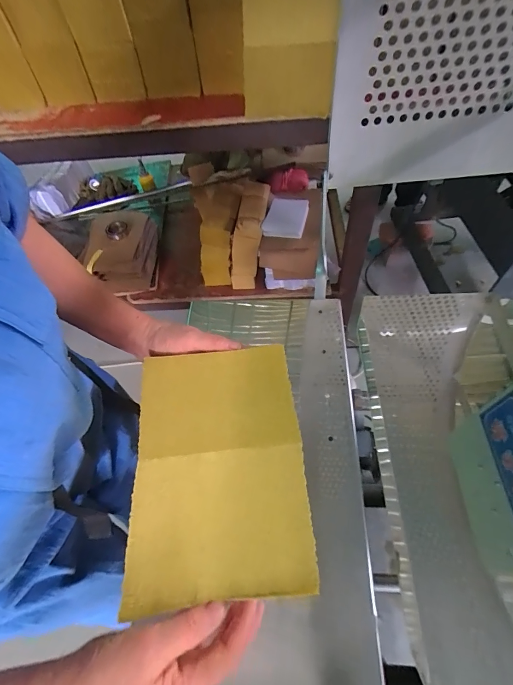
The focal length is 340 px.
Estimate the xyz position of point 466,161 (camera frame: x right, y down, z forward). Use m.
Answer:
(0.356, -0.307, 0.571)

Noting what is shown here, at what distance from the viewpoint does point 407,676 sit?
568 millimetres

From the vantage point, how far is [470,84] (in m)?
0.506

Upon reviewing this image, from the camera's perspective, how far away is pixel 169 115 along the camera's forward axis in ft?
2.218

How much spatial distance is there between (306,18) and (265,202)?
0.522 metres

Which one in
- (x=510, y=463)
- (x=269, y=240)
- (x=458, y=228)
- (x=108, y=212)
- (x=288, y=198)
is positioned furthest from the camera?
(x=458, y=228)

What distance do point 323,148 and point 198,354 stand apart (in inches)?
34.35

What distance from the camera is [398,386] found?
1032mm

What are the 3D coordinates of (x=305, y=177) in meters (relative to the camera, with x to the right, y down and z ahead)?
(0.155, -0.526, 1.074)

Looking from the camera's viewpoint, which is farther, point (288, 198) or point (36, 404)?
point (288, 198)

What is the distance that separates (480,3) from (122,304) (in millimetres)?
596

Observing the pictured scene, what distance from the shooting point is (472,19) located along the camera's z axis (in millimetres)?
451

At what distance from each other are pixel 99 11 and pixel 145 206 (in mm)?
731

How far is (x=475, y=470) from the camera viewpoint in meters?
0.638

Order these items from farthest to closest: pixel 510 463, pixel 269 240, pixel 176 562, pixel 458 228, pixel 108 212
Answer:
pixel 458 228, pixel 108 212, pixel 269 240, pixel 510 463, pixel 176 562

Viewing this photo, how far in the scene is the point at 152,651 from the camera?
24.1cm

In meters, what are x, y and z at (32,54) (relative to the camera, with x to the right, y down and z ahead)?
(-0.449, -0.579, 0.676)

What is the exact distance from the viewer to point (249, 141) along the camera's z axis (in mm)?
704

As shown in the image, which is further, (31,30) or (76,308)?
(31,30)

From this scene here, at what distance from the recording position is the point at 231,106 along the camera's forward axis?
66.3cm

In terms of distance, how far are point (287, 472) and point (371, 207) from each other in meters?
0.767

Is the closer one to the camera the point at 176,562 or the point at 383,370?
the point at 176,562

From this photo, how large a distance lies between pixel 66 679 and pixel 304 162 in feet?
3.998
